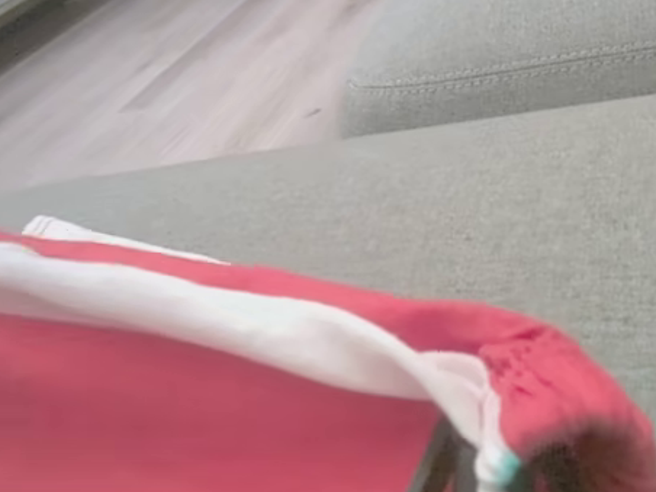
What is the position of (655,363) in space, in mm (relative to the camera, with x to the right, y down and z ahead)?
(77, 27, 158)

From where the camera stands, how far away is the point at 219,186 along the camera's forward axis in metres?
0.353

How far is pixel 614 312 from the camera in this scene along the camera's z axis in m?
0.178

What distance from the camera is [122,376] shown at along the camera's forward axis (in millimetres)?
162

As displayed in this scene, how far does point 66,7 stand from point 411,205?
10.428ft

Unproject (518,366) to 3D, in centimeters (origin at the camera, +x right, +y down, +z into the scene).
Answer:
(2.4, 1.5, 9.0)

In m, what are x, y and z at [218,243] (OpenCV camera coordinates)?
(-0.040, 0.000, 0.289)

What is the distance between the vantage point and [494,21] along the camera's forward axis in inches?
19.74

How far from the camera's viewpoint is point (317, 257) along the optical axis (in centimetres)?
25.1

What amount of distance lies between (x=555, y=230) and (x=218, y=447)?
12.6 centimetres

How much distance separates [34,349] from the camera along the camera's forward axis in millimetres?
174

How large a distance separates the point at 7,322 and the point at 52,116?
6.347 feet

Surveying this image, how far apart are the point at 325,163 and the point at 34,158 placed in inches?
61.74

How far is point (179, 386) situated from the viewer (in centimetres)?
15.4

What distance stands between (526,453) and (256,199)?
251 millimetres

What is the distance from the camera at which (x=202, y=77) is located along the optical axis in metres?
1.877

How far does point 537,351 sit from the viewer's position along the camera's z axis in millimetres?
92

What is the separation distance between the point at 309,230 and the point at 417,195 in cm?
4.2
